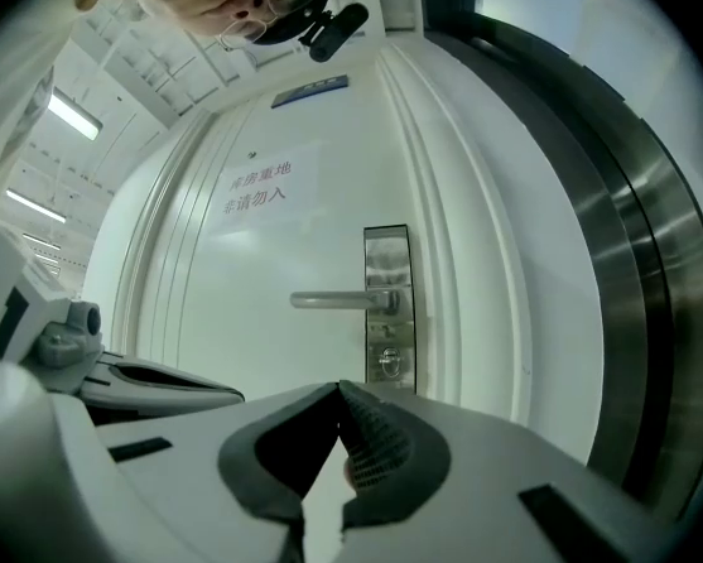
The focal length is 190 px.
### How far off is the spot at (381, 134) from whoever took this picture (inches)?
14.6 in.

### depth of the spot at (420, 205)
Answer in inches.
10.9 in.

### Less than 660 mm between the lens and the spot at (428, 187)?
Yes.

